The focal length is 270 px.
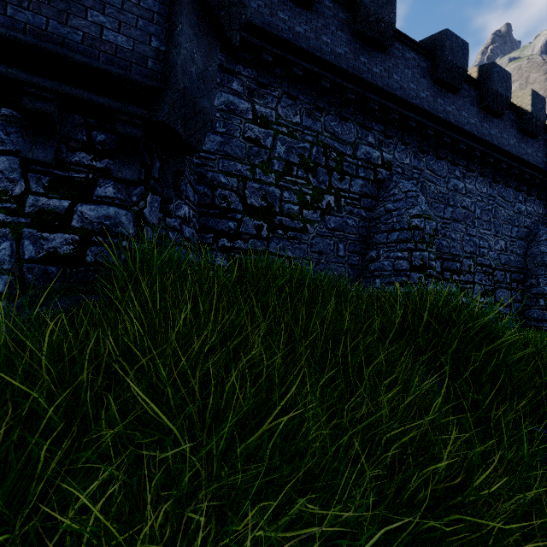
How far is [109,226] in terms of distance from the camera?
3.97 metres

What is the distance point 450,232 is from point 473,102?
18.3ft

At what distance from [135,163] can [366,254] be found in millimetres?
7682

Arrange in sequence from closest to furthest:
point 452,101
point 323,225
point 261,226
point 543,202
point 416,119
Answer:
point 261,226
point 323,225
point 416,119
point 452,101
point 543,202

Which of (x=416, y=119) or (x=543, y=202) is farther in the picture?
(x=543, y=202)

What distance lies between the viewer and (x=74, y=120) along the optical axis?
12.6 feet

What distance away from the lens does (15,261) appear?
3.53 metres

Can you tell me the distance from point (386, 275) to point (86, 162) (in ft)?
26.7

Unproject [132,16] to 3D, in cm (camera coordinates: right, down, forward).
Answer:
(-194, -352, 374)

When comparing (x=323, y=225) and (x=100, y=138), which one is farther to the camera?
(x=323, y=225)

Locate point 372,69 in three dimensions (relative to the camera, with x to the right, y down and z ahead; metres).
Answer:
(3.35, -6.91, 9.27)

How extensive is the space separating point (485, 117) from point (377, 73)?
6.19m

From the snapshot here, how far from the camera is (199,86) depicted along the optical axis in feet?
13.8

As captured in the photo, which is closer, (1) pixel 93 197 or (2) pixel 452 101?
(1) pixel 93 197

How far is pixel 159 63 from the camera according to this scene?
3.87 meters

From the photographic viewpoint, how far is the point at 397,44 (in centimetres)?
980

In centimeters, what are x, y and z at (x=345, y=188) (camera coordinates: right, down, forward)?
(245, -288, 927)

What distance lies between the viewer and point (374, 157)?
388 inches

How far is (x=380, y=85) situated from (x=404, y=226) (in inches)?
193

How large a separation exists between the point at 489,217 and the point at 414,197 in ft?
20.5

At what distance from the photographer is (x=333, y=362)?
6.98ft

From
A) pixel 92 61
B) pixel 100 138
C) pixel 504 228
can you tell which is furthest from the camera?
pixel 504 228

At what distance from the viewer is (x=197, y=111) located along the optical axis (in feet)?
14.0
